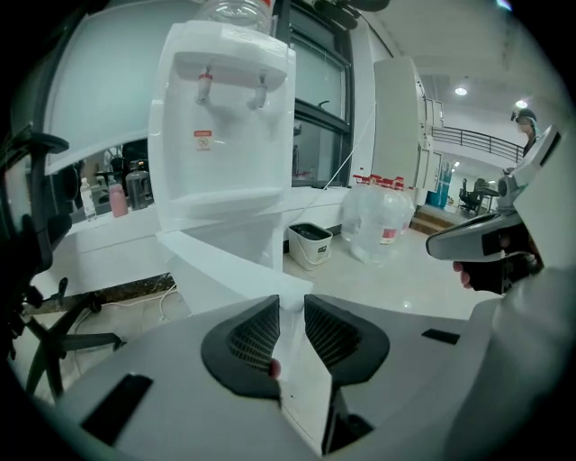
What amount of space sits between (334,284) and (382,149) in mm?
1263

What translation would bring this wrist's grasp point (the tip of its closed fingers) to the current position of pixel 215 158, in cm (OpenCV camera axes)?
(-15.2, -19.4, 12.5)

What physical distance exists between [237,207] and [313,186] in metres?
0.958

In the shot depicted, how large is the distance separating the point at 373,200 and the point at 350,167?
80.9cm

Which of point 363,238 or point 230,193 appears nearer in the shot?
point 230,193

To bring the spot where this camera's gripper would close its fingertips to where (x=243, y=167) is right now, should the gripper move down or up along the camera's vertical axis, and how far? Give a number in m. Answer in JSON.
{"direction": "up", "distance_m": 0.187}

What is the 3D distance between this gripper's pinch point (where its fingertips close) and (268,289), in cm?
3.0

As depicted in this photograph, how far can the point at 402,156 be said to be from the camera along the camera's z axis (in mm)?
875

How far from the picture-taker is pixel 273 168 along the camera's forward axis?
31.0 centimetres

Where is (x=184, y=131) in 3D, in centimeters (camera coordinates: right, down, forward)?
(-19.0, -18.1, 18.2)

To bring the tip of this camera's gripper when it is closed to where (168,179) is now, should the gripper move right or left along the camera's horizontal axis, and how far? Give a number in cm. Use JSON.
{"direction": "left", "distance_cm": 21.5}

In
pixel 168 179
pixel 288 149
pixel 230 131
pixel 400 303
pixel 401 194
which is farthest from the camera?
pixel 401 194

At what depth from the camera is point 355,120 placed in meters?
1.115

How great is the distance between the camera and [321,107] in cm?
95.5

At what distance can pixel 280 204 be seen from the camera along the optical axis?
33.2 cm

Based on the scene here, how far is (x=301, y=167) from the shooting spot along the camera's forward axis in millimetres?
1339

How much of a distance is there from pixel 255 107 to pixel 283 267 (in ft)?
2.215

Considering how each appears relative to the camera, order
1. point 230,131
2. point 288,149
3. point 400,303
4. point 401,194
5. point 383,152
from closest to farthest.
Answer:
point 230,131
point 288,149
point 400,303
point 401,194
point 383,152

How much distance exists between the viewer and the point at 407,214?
2.221 feet

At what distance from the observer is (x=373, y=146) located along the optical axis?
106.0 cm

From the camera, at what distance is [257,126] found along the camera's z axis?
255mm

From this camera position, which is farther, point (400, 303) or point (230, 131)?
point (400, 303)

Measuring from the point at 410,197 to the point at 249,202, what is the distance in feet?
3.344

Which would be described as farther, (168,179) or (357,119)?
(357,119)

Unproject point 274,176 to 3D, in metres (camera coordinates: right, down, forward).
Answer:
(-0.031, -0.127, 0.317)

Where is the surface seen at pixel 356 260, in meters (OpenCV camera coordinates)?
(0.429, 0.198, 0.780)

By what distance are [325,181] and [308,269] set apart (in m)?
1.045
